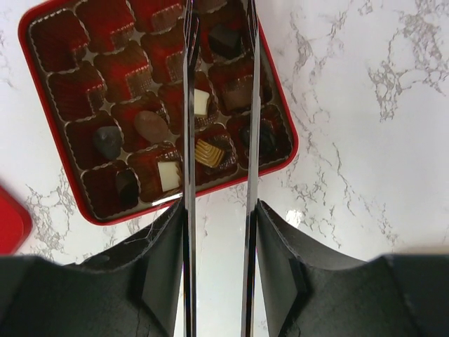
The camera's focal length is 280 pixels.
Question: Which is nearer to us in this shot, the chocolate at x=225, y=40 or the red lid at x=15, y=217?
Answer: the chocolate

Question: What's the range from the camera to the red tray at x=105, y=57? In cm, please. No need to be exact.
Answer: about 23 cm

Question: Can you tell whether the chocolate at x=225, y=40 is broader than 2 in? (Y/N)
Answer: N

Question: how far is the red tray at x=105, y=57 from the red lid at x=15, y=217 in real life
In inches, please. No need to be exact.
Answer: about 8 in

